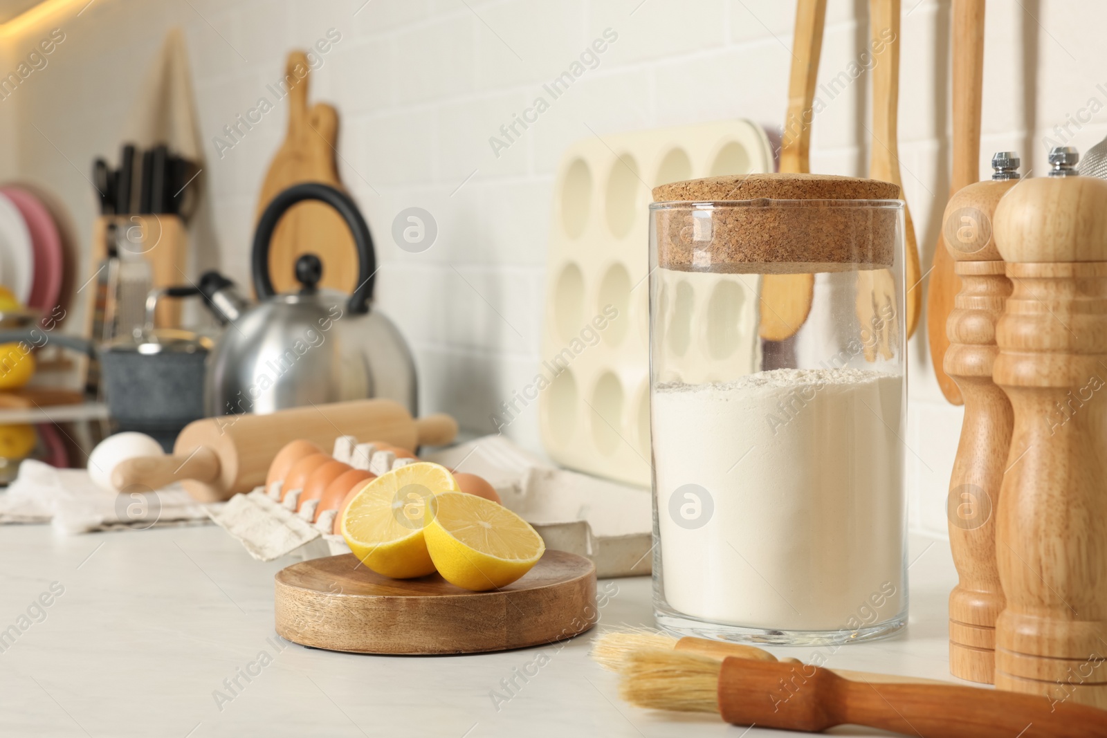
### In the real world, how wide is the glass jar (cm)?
Approx. 9.7 cm.

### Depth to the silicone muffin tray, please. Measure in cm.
Approx. 108.7 cm.

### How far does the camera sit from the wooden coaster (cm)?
Approx. 70.9 cm.

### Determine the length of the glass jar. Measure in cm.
Approx. 18.3 cm.

